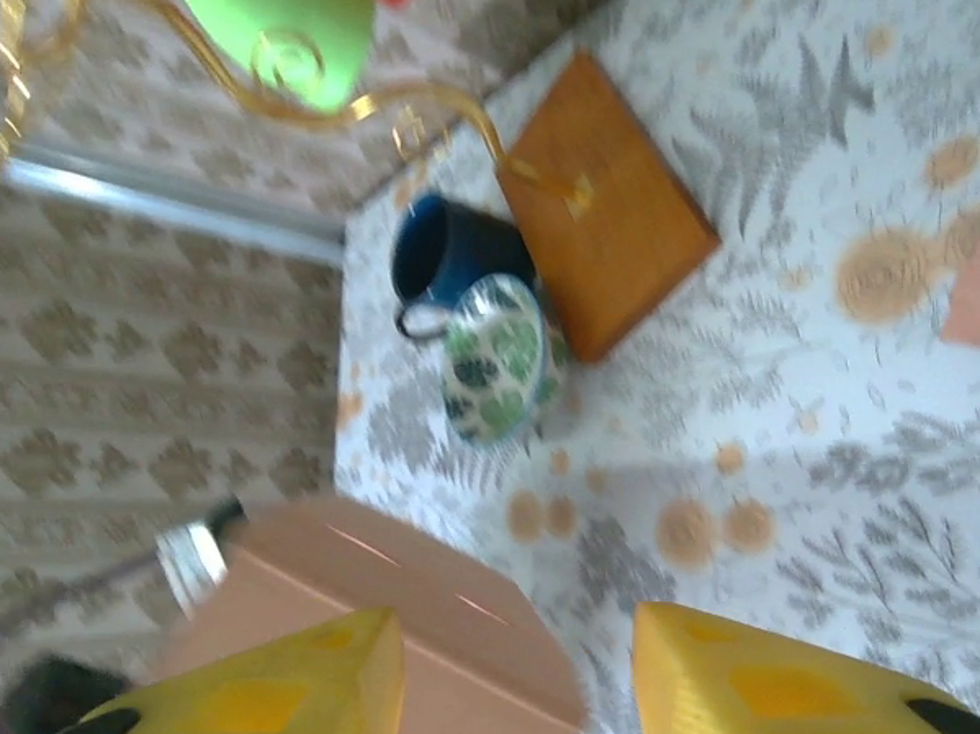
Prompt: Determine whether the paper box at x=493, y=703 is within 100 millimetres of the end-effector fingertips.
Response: yep

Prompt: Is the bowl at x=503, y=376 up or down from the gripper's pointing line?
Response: down

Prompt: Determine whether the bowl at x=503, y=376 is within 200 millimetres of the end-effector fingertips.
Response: nope

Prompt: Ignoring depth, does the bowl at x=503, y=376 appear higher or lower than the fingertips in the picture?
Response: higher

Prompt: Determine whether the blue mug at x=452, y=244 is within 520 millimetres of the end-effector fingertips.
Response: yep

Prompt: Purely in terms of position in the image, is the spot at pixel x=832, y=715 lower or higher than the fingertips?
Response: lower

